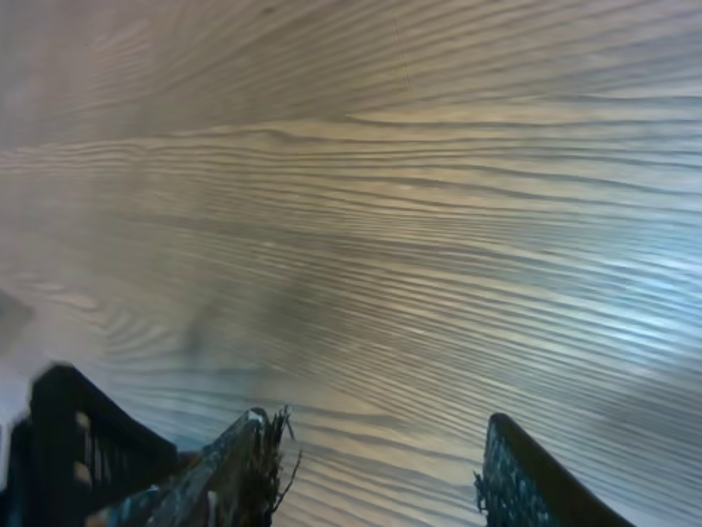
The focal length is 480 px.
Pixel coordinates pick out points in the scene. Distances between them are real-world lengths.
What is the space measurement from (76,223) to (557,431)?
534mm

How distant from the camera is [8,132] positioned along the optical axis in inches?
29.37

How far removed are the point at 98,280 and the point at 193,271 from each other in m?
0.170

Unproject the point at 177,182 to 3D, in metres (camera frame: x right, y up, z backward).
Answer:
(-0.145, 0.068, -0.411)

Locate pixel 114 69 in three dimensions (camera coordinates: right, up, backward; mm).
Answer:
(-249, 206, -519)

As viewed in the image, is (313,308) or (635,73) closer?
(635,73)

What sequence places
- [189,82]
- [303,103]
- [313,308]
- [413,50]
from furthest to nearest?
1. [189,82]
2. [303,103]
3. [313,308]
4. [413,50]

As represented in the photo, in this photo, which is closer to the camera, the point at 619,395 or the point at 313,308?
the point at 619,395

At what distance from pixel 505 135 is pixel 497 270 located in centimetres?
6.4

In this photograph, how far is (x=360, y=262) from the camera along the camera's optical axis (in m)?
0.271

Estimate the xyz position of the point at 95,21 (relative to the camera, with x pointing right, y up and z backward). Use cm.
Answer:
(-29.4, 28.0, -56.7)

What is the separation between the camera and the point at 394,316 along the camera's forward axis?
0.829 feet

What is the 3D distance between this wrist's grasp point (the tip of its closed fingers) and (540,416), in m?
0.131

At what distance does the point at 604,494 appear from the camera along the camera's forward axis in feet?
0.586

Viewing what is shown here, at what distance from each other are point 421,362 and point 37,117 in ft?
2.211

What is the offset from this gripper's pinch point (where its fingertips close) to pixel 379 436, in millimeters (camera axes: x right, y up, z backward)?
(8, -58, -157)

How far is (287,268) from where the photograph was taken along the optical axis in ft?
1.018

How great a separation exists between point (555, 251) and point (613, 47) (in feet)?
0.293

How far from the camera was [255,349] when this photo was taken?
32.5 centimetres

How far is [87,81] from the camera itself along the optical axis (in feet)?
1.853

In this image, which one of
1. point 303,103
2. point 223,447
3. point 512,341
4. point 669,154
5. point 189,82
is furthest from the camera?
point 189,82

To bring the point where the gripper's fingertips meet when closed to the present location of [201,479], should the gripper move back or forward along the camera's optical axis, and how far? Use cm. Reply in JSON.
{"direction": "back", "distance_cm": 2.9}

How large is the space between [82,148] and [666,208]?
1.898 ft

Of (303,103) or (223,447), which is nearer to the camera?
(223,447)

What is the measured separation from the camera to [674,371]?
167 millimetres

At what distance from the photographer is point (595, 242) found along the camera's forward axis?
18.9cm

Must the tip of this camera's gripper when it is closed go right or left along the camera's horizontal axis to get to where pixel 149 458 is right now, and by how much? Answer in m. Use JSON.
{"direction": "left", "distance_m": 0.103}
